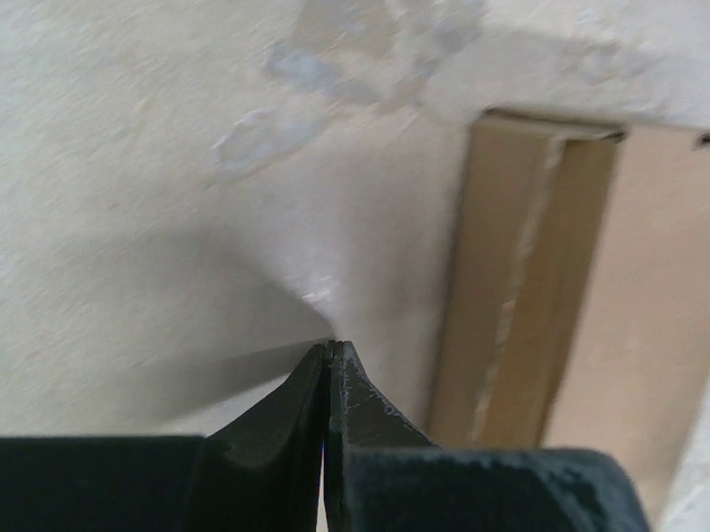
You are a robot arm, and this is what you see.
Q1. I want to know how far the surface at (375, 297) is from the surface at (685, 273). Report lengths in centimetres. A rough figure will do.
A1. 9 cm.

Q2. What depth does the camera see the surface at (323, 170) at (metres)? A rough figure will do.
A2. 0.13 m.

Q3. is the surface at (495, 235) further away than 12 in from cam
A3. No.

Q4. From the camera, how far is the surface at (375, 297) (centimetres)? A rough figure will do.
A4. 16 cm.

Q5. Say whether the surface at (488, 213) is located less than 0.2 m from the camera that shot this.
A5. Yes.

